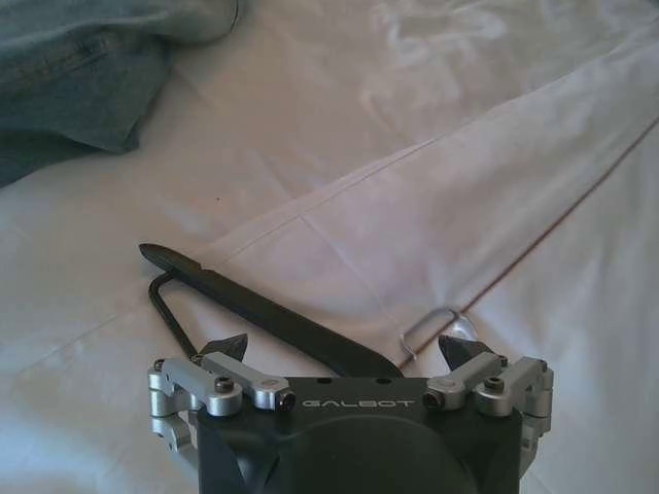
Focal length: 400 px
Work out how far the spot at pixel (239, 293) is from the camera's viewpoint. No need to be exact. 360 millimeters
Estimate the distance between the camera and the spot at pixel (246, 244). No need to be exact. 397 millimeters
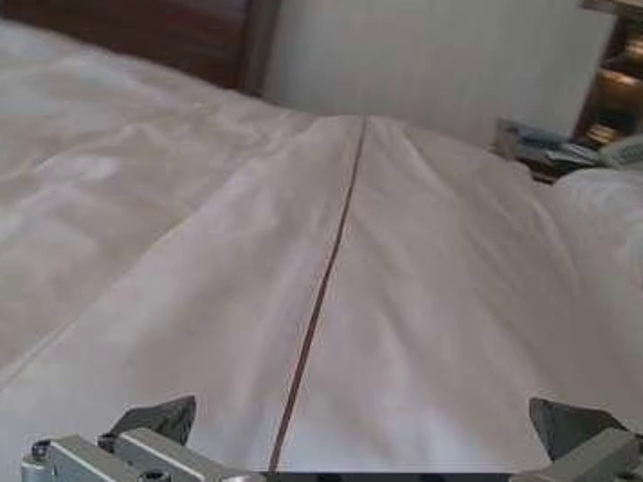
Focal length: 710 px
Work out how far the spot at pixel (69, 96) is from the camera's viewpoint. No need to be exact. 1253 millimeters
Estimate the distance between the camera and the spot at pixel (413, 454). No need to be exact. 426 millimeters
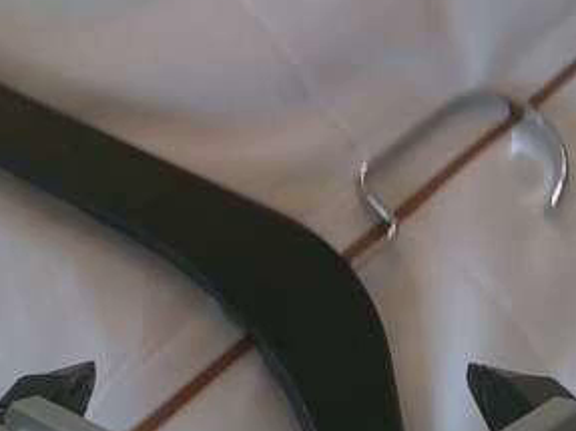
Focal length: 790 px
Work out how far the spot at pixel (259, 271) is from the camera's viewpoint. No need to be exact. 255 millimeters
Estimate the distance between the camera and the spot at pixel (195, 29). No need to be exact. 272 millimeters
